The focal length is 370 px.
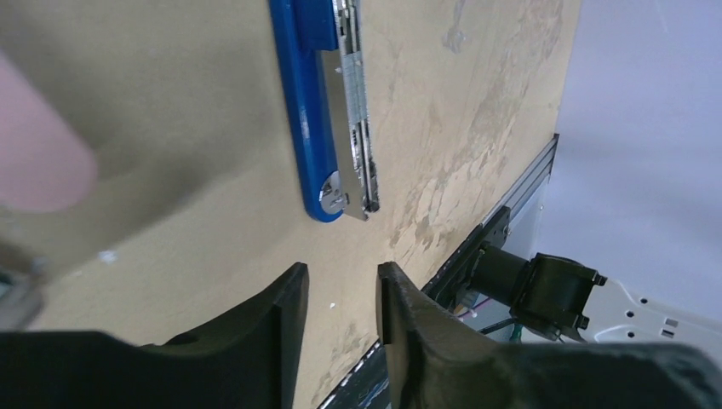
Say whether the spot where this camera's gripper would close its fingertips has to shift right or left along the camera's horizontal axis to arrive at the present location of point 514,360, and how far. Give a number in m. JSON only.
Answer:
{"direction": "right", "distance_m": 0.022}

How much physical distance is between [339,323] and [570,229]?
578 millimetres

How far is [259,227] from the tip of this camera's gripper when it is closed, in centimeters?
7.4

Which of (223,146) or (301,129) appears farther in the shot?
(301,129)

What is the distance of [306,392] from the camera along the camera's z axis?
0.291 m

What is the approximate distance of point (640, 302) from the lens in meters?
0.342

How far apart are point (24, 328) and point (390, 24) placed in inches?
9.10

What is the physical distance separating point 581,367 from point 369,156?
18.1 centimetres

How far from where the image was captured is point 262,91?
6.86 inches

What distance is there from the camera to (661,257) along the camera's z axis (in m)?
0.607

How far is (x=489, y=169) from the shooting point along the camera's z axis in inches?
17.57

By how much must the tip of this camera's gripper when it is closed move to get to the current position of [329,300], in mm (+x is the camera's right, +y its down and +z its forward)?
(-20, 44, 126)

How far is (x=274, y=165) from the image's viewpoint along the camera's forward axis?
19.5cm

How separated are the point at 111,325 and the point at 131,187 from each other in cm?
6.2

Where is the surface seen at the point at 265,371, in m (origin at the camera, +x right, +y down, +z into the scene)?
(-0.022, 0.036, 0.080)

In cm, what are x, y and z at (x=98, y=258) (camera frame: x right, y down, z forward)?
(-10.6, 2.0, 14.3)

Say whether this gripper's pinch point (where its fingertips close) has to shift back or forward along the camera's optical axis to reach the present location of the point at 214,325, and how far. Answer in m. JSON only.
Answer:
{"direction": "back", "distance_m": 0.068}

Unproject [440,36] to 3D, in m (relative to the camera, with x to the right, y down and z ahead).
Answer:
(0.056, -0.129, 0.273)

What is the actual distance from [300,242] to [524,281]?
306 mm

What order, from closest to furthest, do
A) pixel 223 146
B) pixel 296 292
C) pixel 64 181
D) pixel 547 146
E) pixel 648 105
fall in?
pixel 64 181
pixel 296 292
pixel 223 146
pixel 648 105
pixel 547 146

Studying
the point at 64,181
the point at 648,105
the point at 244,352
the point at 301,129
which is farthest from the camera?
the point at 648,105

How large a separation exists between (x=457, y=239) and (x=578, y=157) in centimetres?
33.2

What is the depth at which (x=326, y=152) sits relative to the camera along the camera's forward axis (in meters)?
0.206

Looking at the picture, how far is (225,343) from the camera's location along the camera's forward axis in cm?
6.7

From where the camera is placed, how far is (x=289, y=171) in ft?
0.667

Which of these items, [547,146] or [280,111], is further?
[547,146]

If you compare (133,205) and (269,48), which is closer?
(133,205)
